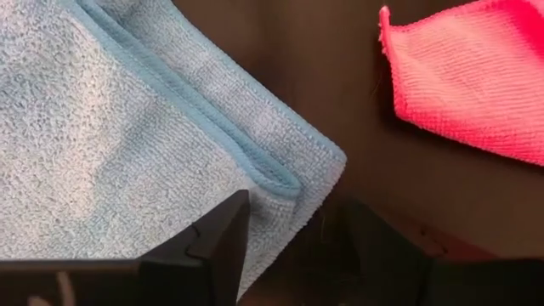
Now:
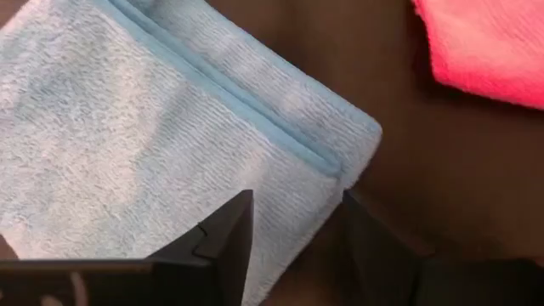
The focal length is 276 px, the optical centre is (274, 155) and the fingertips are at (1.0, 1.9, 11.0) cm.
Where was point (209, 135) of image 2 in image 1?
[177, 153]
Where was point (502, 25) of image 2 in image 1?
[453, 72]
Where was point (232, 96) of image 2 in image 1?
[202, 114]
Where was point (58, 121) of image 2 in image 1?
[10, 125]
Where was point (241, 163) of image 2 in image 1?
[208, 183]
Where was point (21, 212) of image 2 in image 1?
out of view
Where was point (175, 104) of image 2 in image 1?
[142, 118]
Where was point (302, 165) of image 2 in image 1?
[267, 188]
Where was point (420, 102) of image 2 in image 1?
[381, 131]
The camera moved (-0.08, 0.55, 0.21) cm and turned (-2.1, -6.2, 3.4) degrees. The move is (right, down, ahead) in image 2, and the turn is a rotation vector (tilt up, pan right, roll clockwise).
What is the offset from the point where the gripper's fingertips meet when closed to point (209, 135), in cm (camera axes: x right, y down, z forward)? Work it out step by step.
Same point in image 1: (177, 153)
Lens distortion: small
With the camera's turn undone = (177, 153) rotated by (2.1, 6.2, -3.4) degrees = (209, 148)
Parallax in y = 148 − 135 = 13 px
Pixels from centre = 148 − 155 = -7 px
Depth = (focal length × move down − pixels from centre × move ahead) / parallax = (276 × 0.55 − (-7) × 0.21) / 13 = (151.8 − (-1.47)) / 13 = 153.27 / 13 = 11.8 cm
Right of the camera = (x − centre x) × depth / focal length = (209 − 274) × 11.8 / 276 = -2.8 cm
Down from the camera = (y − centre y) × depth / focal length = (135 − 155) × 11.8 / 276 = -0.9 cm
From the fingertips = (right, down, depth) − fingertips = (-2.8, -0.9, 11.8) − (1.0, 1.9, 11.0) = (-3.8, -2.8, 0.8) cm
If I closed now, would that point be between the fingertips? no
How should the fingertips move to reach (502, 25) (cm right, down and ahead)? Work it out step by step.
Same point in image 1: (453, 72)
Lens distortion: small
With the camera's turn undone = (453, 72) rotated by (2.1, 6.2, -3.4) degrees = (495, 41)
Parallax in y = 41 − 25 = 16 px
Pixels from centre = 41 − 155 = -114 px
Depth = (focal length × move down − pixels from centre × move ahead) / parallax = (276 × 0.55 − (-114) × 0.21) / 16 = (151.8 − (-23.94)) / 16 = 175.74 / 16 = 11.0 cm
Right of the camera ≈ 9.2 cm
Down from the camera ≈ -5.3 cm
From the fingertips = (right, down, depth) − fingertips = (9.2, -5.3, 11.0) − (1.0, 1.9, 11.0) = (8.2, -7.2, 0.0) cm
If I closed now, would that point be between the fingertips? no
